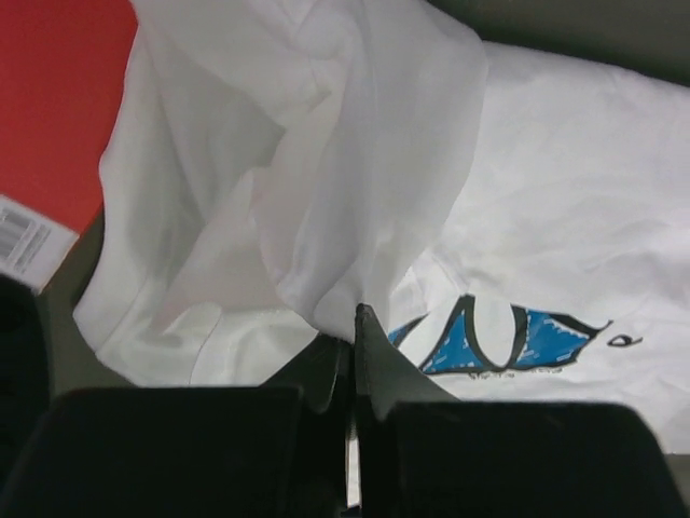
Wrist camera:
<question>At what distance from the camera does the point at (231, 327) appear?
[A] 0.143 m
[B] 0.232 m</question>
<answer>B</answer>
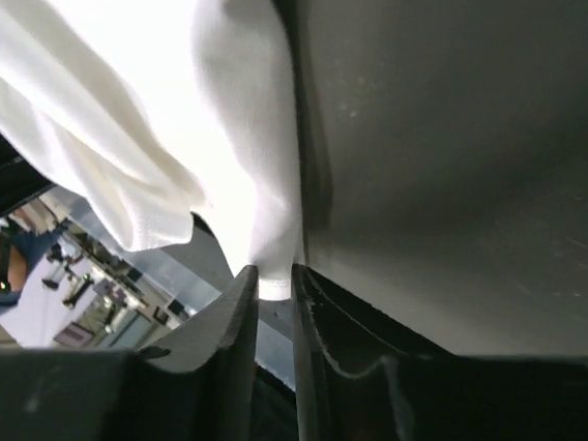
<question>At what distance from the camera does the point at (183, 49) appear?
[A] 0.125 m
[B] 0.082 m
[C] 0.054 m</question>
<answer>B</answer>
